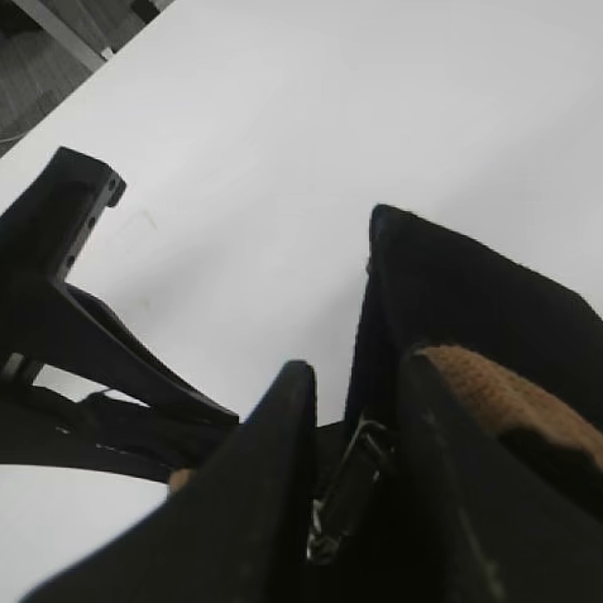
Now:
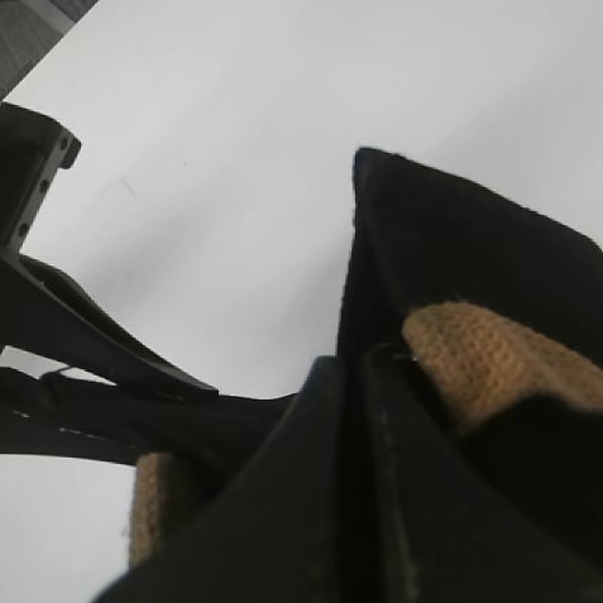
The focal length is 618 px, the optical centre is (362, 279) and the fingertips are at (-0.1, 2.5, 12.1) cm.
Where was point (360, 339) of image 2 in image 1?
[369, 373]
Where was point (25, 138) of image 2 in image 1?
[79, 179]
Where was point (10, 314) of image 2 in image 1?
[59, 338]
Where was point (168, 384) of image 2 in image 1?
[197, 409]
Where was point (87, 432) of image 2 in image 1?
[121, 449]
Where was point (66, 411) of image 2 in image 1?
[107, 429]
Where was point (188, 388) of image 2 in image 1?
[215, 413]
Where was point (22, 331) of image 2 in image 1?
[68, 355]
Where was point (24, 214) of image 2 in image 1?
[72, 247]
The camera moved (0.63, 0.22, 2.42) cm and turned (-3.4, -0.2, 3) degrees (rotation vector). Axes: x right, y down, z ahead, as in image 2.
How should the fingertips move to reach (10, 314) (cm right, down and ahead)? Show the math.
In image 1: (59, 338)
Lens distortion: small
With the camera's turn undone = (59, 338) rotated by (3.4, 0.2, -3) degrees = (66, 317)
Shift in x = 66 - 10 = 56 px
Pixels from centre = 66 - 362 = -296 px
Depth = (focal length * move right - pixels from centre * move ahead) / shift = (618 * 0.63 - (-296) * 2.42) / 56 = (389.34 - (-716.32)) / 56 = 1105.66 / 56 = 19.7 cm
Right of the camera ~ -11.1 cm
Down from the camera ~ 1.1 cm
Offset = (right, down, depth) - fingertips = (-11.1, 1.1, 19.7) - (-0.1, 2.5, 12.1) = (-11.0, -1.4, 7.6) cm
Is that point where the fingertips would close? no
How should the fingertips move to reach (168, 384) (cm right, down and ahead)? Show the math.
In image 1: (197, 409)
Lens distortion: small
With the camera's turn undone = (197, 409) rotated by (3.4, 0.2, -3) degrees = (207, 379)
Shift in x = 207 - 168 = 39 px
Pixels from centre = 207 - 362 = -155 px
Depth = (focal length * move right - pixels from centre * move ahead) / shift = (618 * 0.63 - (-155) * 2.42) / 39 = (389.34 - (-375.1)) / 39 = 764.44 / 39 = 19.6 cm
Right of the camera = (x - centre x) * depth / focal length = (168 - 362) * 19.6 / 618 = -6.2 cm
Down from the camera = (y - centre y) * depth / focal length = (384 - 279) * 19.6 / 618 = 3.3 cm
Offset = (right, down, depth) - fingertips = (-6.2, 3.3, 19.6) - (-0.1, 2.5, 12.1) = (-6.1, 0.8, 7.5) cm
Is that point where the fingertips would close? no
